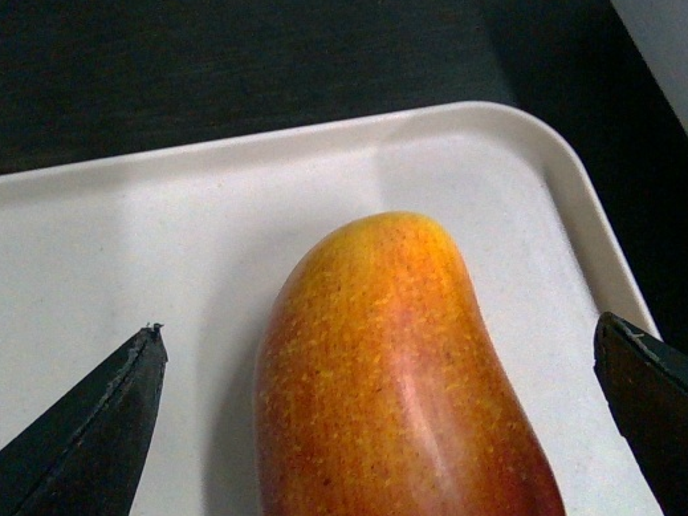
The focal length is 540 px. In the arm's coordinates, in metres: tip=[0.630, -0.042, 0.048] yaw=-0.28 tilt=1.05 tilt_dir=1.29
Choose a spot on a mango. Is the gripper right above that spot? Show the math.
Mango: pixel (402, 380)
Spot straight below the gripper: (371, 340)
Gap right in the picture ~ 0.005 m
Gap up in the picture ~ -0.008 m
Picture right, in the arm's axes = (cos(yaw), sin(yaw)) = (cos(-0.28), sin(-0.28)) = (0.961, -0.276)
Picture up, in the arm's axes = (-sin(yaw), cos(yaw)) = (0.276, 0.961)
Move = gap right * picture right + gap up * picture up = 0.005 * (0.961, -0.276) + (-0.008) * (0.276, 0.961) = (0.003, -0.009) m
New position = tip + move = (0.630, -0.042) + (0.003, -0.009) = (0.633, -0.051) m
Length of the move = sqrt(0.003**2 + (-0.009)**2) = 0.009 m
Lined up (within 0.02 m)? 0.009 < 0.02, so yes
